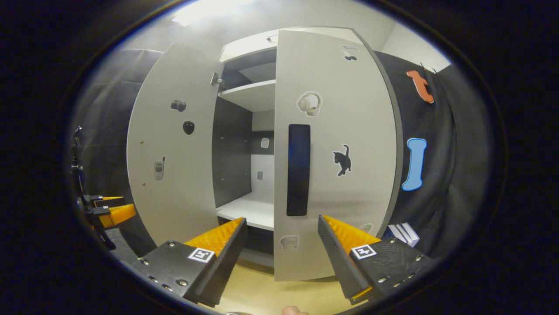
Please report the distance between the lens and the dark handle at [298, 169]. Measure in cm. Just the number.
23.2
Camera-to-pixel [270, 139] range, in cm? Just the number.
61.0
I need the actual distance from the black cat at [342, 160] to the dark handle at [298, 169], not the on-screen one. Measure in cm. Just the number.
8.1
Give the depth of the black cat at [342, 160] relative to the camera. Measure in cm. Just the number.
23.0
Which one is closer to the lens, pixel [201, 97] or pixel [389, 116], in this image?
pixel [389, 116]
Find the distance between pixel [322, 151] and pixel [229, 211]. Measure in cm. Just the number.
35.8
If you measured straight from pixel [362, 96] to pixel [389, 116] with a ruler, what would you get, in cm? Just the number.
7.5
